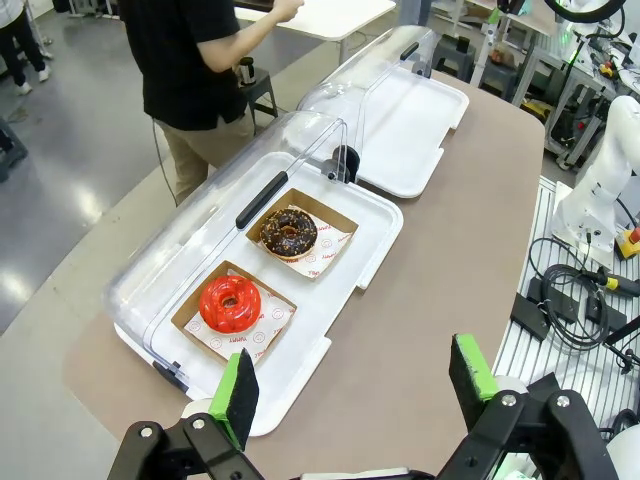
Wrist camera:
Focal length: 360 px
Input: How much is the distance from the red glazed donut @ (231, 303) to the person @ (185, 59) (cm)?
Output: I'd say 53 centimetres.
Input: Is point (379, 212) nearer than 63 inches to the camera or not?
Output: Yes
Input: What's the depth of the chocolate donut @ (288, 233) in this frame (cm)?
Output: About 59 centimetres from the camera.
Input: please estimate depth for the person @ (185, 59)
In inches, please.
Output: 26 inches from the camera.
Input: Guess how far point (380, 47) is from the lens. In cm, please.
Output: Depth: 68 centimetres.
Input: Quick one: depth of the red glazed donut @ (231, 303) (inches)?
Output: Around 20 inches.
